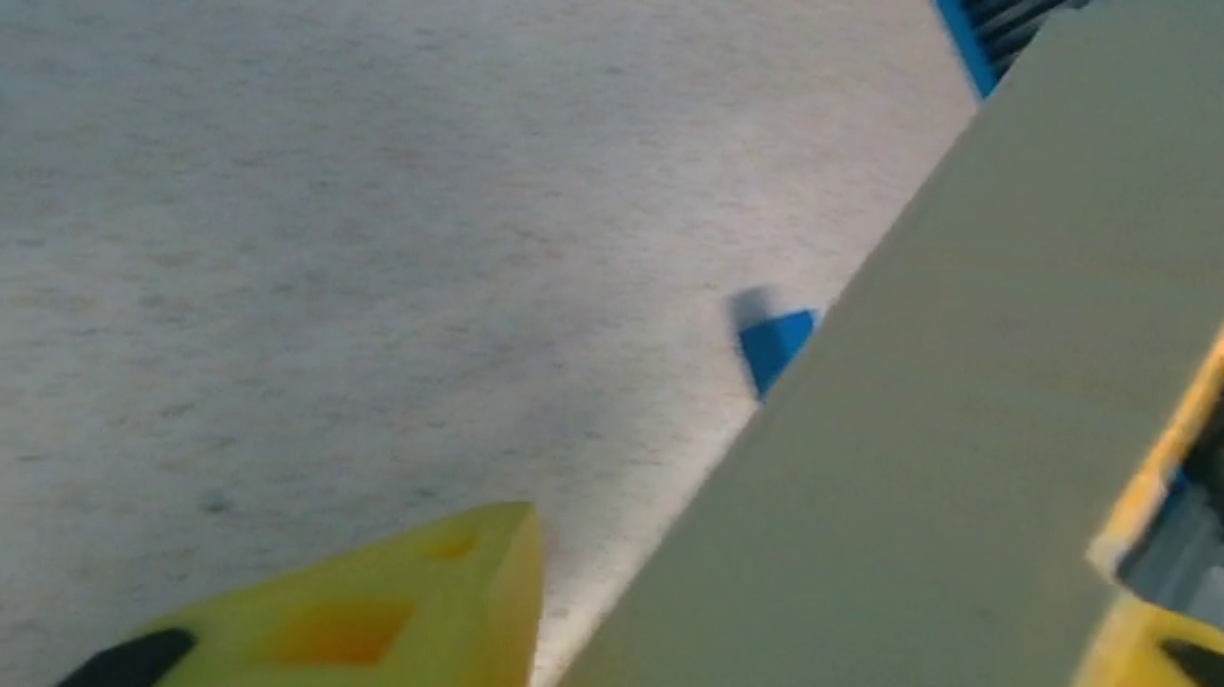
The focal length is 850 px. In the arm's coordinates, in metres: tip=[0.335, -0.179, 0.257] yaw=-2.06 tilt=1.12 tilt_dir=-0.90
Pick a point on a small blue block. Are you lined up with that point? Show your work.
Small blue block: at (771, 343)
Spot straight below the gripper: (183, 635)
Offset right in the image ~ 0.239 m
Offset up in the image ~ 0.149 m
Image right, in the arm's axes = (cos(yaw), sin(yaw)) = (cos(-2.06), sin(-2.06)) = (-0.470, -0.883)
Image up, in the arm's axes = (-sin(yaw), cos(yaw)) = (0.883, -0.470)
Move = offset right * image right + offset up * image up = 0.239 * (-0.470, -0.883) + 0.149 * (0.883, -0.470) = (0.019, -0.281) m
New position = tip + move = (0.335, -0.179) + (0.019, -0.281) = (0.354, -0.460) m
Distance to move = sqrt(0.019**2 + (-0.281)**2) = 0.282 m
Lined up (within 0.02 m)? 0.282 >= 0.02, so no
